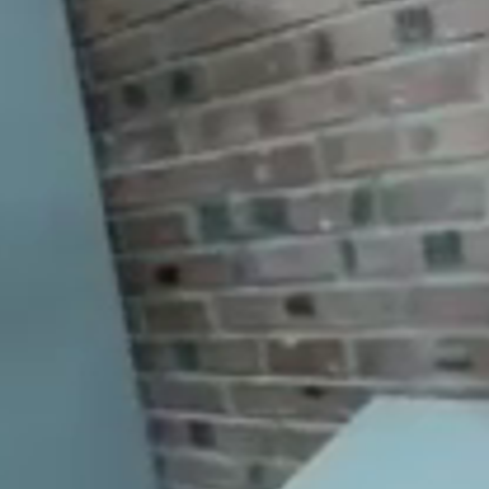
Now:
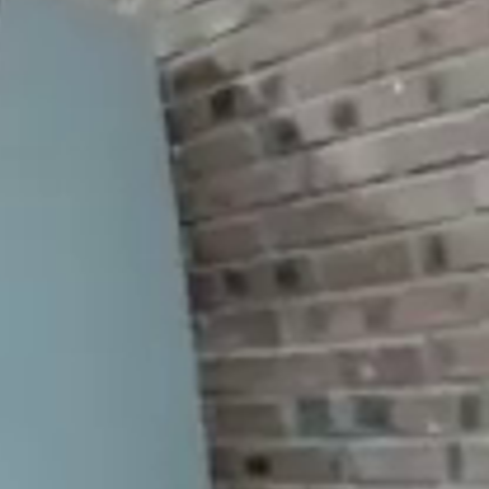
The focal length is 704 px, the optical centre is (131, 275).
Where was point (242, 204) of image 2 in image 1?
[135, 17]
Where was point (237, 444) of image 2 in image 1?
[145, 256]
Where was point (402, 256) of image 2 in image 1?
[288, 55]
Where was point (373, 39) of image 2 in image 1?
out of view
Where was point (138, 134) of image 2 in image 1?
out of view
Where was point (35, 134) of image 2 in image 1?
out of view
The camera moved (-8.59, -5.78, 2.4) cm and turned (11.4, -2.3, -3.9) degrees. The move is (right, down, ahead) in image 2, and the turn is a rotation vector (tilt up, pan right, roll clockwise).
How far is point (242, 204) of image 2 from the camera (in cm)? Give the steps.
In image 1: (135, 17)
Lens distortion: too large to triangulate
Depth ≈ 90.8 cm
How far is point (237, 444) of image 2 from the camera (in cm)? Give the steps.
In image 1: (145, 256)
Lens distortion: small
Without the rotation = (145, 256) rotated by (-11.4, 2.3, 3.9) degrees = (170, 399)
Disparity in x = 170 - 237 = -67 px
Pixels from centre = 170 - 131 = 39 px
Depth = (focal length * move right - pixels from centre * move ahead) / disparity = (704 * (-8.59) - 39 * 2.4) / (-67) = (-6047.36 - 93.6) / (-67) = -6140.96 / (-67) = 91.7 cm
